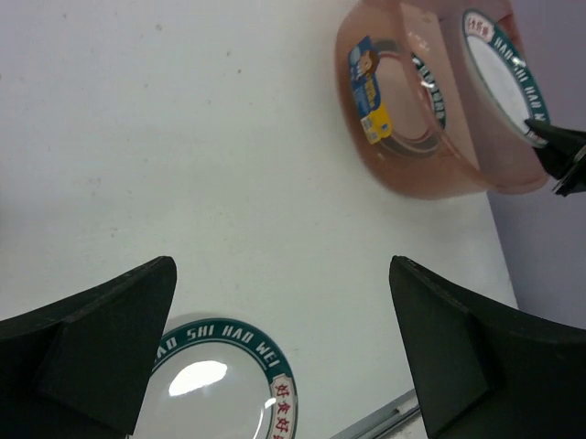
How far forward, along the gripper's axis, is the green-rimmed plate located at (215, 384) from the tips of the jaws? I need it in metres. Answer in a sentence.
Along the gripper's pointing direction, the green-rimmed plate located at (215, 384) lies ahead of the fingertips by 0.023m.
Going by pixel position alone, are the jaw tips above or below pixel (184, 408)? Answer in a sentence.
The jaw tips appear above pixel (184, 408) in the image.
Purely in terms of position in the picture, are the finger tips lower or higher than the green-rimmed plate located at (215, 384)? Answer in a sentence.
In the picture, the finger tips appear higher than the green-rimmed plate located at (215, 384).
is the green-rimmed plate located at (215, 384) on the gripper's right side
No.
